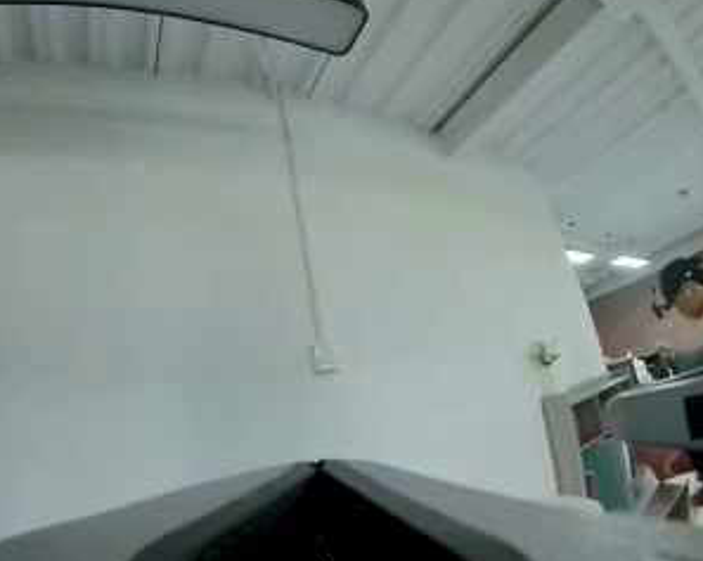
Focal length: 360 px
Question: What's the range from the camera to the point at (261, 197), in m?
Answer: Around 1.265 meters

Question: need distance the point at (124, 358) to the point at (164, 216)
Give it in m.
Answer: Around 0.476 meters

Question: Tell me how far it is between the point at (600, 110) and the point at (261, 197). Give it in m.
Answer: Around 2.313 meters

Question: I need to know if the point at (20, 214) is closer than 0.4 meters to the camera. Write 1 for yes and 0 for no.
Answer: 0

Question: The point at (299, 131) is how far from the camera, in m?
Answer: Around 1.509 meters

